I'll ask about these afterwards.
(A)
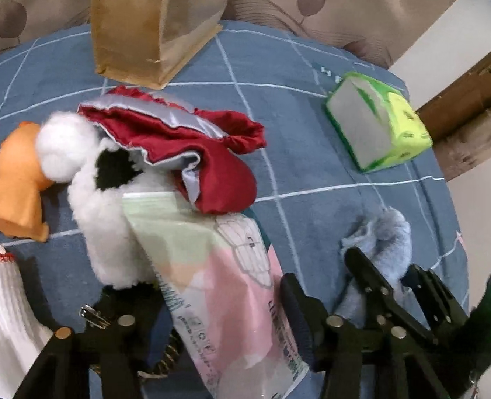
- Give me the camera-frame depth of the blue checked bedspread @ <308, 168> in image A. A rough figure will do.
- 19 centimeters
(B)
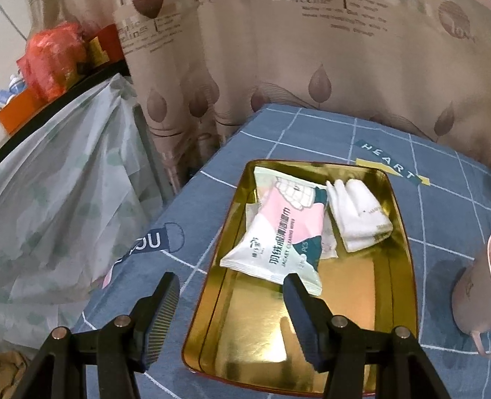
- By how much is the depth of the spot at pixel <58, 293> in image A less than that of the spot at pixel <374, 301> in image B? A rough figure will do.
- 9 centimeters
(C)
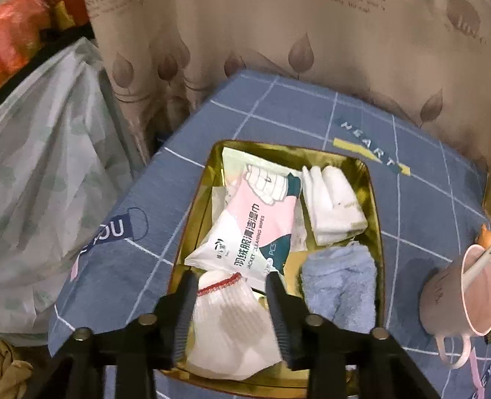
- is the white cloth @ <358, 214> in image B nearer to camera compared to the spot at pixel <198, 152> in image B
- yes
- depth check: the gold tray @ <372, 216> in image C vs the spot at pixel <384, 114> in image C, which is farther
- the spot at pixel <384, 114> in image C
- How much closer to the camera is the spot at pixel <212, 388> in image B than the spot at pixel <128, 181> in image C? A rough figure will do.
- 57 centimeters
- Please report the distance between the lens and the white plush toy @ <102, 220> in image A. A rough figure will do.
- 8 centimeters
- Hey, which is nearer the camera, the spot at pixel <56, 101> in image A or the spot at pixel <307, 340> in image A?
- the spot at pixel <307, 340> in image A
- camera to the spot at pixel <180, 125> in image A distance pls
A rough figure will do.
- 9 centimeters
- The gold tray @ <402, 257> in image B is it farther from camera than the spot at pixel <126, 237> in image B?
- no
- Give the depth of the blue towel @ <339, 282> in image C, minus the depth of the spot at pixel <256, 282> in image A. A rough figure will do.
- 8 centimeters
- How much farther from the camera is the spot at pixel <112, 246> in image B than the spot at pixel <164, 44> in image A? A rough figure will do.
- 44 centimeters
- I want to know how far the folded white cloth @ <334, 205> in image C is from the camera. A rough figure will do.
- 23 centimeters
